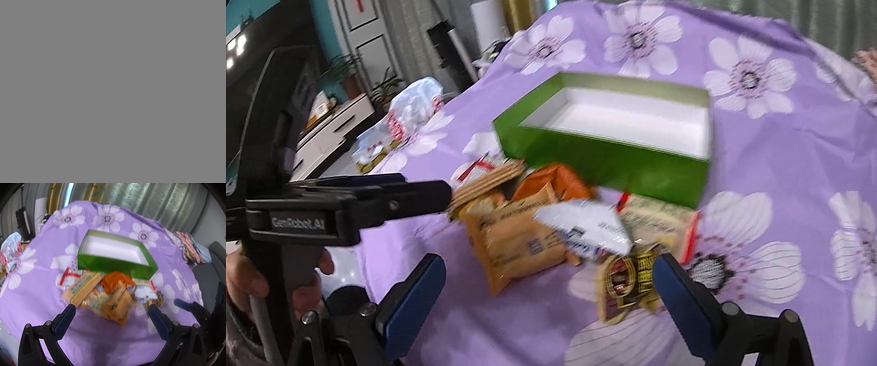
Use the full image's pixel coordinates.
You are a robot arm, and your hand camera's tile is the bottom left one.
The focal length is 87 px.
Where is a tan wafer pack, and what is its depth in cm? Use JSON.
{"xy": [83, 289], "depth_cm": 18.0}
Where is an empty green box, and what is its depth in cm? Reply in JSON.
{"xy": [115, 265], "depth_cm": 25.2}
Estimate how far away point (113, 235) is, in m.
0.361
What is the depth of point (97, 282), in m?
0.204
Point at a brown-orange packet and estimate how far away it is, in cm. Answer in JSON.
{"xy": [120, 302], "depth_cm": 17.6}
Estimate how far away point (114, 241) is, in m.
0.388
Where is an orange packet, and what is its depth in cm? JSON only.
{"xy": [115, 280], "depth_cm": 21.7}
